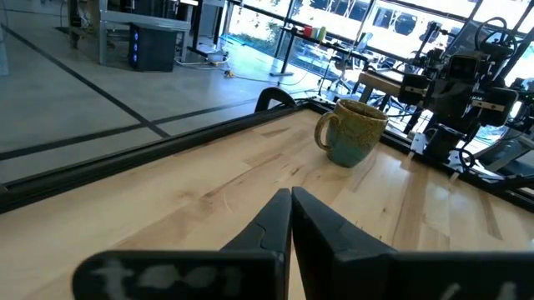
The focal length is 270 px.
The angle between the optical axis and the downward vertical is 62°.
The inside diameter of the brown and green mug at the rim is 3.5 inches.
